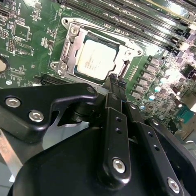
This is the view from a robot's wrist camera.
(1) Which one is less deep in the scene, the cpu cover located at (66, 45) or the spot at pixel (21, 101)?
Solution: the spot at pixel (21, 101)
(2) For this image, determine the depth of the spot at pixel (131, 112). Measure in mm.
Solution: 112 mm
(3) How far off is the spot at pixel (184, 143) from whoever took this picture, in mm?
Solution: 222 mm
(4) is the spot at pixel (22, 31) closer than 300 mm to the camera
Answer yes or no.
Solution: yes
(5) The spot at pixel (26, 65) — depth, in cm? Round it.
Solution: 21 cm
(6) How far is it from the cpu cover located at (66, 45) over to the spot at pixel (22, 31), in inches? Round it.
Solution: 2 in
